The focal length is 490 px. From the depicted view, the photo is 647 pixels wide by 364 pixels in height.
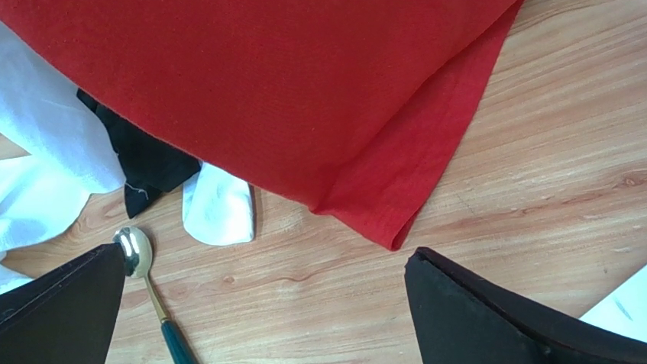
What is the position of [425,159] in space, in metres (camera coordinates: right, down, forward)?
(0.066, -0.014, 0.338)

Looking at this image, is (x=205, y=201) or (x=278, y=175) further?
(x=205, y=201)

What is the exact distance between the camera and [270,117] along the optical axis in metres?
0.246

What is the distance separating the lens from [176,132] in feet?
0.679

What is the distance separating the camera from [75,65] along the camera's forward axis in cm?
16.6

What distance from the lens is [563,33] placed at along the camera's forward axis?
338 millimetres

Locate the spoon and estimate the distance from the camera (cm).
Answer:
(166, 323), 36.8 cm

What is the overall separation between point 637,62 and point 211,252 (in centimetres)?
30.9

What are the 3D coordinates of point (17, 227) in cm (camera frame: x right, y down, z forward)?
(-33.8, 4.9, 50.4)

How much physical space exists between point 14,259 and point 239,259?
0.291 meters

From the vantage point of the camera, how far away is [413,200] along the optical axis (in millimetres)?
328

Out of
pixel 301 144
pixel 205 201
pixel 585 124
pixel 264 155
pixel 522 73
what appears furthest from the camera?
pixel 205 201

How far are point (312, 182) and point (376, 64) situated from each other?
0.273 feet

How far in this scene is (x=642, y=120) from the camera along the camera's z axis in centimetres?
30.0

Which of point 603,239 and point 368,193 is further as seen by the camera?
point 368,193

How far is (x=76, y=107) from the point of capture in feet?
1.053

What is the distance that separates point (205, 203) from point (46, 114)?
130 mm

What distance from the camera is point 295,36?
0.748 ft
